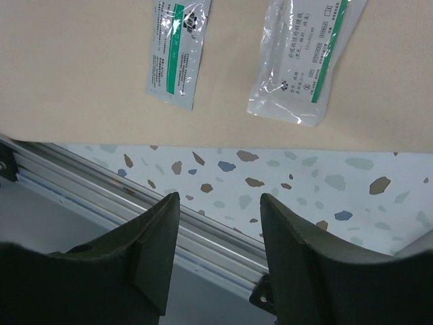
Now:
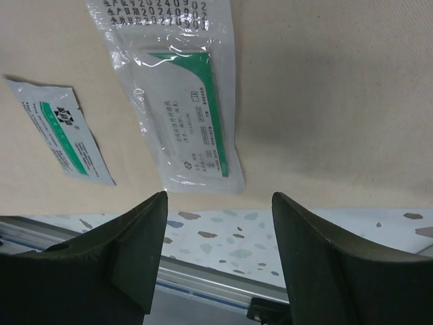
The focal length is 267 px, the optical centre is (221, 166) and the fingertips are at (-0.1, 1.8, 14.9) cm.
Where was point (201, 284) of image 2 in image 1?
[215, 252]
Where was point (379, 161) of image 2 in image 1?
out of view
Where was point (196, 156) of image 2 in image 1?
[298, 75]
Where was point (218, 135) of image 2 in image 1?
[329, 53]
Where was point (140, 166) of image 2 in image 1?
[232, 87]
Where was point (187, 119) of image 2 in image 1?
[310, 34]
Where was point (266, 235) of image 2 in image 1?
[315, 187]
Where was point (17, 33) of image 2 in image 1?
out of view
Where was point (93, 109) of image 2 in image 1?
[220, 19]
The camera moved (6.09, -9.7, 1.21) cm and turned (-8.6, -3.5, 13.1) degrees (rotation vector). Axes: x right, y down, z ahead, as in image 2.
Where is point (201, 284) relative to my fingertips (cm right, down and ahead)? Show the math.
Same point in image 1: (215, 252)
Lens distortion: small
Corrected for the turn = (215, 252) rotated by (8.6, 3.5, -13.1) degrees = (246, 207)
Parallax in y = 207 − 284 = -77 px
Pixels from centre = 207 − 166 = 41 px
Depth = (focal length × move down − pixels from centre × move ahead) / parallax = (267 × (-9.7) − 41 × 1.21) / (-77) = (-2589.9 − 49.61) / (-77) = -2639.51 / (-77) = 34.3 cm
Right of the camera = (x − centre x) × depth / focal length = (201 − 221) × 34.3 / 267 = -2.6 cm
Down from the camera = (y − centre y) × depth / focal length = (284 − 166) × 34.3 / 267 = 15.2 cm
Offset = (right, down, depth) − fingertips = (-2.6, 15.2, 34.3) − (-0.1, 1.8, 14.9) = (-2.5, 13.4, 19.4) cm
Is that point where the fingertips would close? no
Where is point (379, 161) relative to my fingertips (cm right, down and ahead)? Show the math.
Same point in image 1: out of view, so can't triangulate
Estimated depth ≈ 13.5 cm
Right of the camera = (x − centre x) × depth / focal length = (379 − 221) × 13.5 / 267 = 8.0 cm
Down from the camera = (y − centre y) × depth / focal length = (161 − 166) × 13.5 / 267 = -0.3 cm
Offset = (right, down, depth) − fingertips = (8.0, -0.3, 13.5) − (-0.1, 1.8, 14.9) = (8.1, -2.1, -1.4) cm
Is that point where the fingertips would close? no
